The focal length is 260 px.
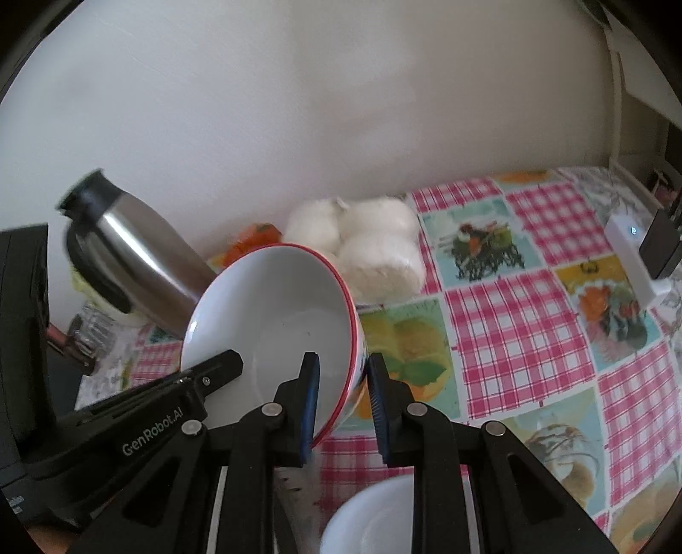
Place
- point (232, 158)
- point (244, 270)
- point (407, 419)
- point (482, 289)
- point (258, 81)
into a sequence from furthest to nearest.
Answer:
point (232, 158) → point (258, 81) → point (482, 289) → point (244, 270) → point (407, 419)

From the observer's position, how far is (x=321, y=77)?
0.808 feet

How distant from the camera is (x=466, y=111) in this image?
10.56 inches

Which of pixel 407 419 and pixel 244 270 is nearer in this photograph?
pixel 407 419

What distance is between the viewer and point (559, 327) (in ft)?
0.55

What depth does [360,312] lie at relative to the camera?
25.5cm

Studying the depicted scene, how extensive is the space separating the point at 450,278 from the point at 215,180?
0.37 metres

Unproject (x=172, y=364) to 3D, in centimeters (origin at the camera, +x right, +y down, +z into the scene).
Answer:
(-24.6, 10.6, 31.5)

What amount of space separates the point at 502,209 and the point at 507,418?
24.1cm

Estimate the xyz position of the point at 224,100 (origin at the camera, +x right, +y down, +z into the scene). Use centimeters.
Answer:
(-15.7, -26.1, 25.7)

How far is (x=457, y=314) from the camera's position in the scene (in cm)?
21.7

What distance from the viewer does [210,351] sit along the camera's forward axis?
142 millimetres

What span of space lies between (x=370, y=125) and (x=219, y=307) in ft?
1.00

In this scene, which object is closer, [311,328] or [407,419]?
[407,419]

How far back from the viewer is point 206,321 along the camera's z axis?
0.463 ft

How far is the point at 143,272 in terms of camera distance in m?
0.25

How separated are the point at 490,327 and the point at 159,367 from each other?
0.43 m
